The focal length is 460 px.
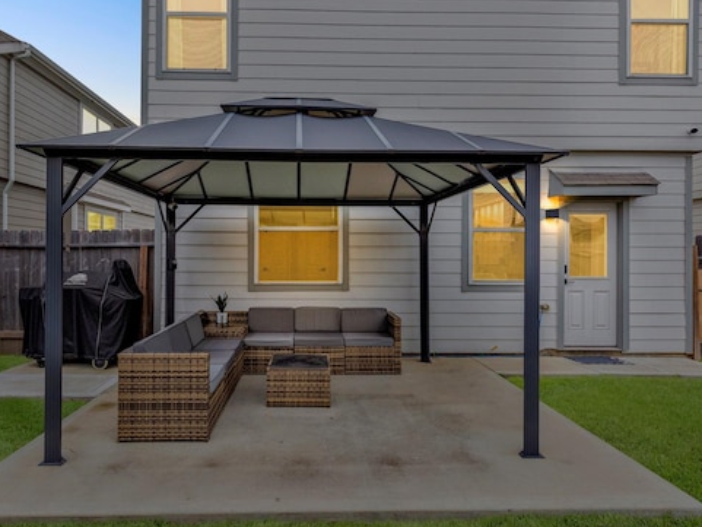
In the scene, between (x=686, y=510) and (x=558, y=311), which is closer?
(x=686, y=510)

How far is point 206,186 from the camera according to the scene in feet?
19.1

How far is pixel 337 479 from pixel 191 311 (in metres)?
4.13

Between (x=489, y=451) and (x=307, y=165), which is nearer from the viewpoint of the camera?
(x=489, y=451)

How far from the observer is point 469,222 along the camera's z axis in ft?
22.6

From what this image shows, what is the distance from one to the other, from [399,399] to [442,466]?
1.52 meters

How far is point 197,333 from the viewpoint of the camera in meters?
5.44

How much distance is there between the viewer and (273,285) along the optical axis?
6.63m

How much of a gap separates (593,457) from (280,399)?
8.72 feet

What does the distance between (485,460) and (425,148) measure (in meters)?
2.35

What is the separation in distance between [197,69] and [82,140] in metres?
3.63

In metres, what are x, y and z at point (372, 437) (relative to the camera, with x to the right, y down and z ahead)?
(0.17, 1.43, 3.80)

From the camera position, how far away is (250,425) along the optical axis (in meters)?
3.97

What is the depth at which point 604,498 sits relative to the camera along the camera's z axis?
293cm

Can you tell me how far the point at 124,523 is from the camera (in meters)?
2.49

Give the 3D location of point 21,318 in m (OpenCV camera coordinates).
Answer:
(-4.98, 0.84, 6.53)

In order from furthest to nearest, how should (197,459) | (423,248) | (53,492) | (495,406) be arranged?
1. (423,248)
2. (495,406)
3. (197,459)
4. (53,492)

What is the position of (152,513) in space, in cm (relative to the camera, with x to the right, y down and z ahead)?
(-114, 143, 255)

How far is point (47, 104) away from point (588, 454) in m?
12.5

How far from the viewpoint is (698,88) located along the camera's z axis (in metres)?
7.04

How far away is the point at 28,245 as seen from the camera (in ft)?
21.6

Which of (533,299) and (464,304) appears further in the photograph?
(464,304)

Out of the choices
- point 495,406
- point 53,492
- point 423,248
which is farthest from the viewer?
point 423,248
